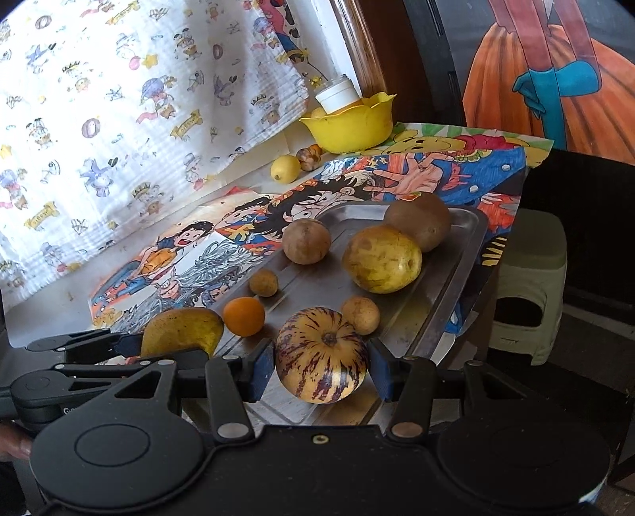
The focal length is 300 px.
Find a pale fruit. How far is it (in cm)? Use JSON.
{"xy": [382, 258], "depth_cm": 20.2}
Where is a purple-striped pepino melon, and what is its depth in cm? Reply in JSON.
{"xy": [320, 353], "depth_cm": 12.5}
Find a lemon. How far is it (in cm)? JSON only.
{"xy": [285, 169], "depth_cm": 52.6}
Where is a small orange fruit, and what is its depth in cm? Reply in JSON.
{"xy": [243, 314], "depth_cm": 23.3}
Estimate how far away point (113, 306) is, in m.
0.350
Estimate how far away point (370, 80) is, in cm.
61.2
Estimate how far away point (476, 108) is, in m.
0.665
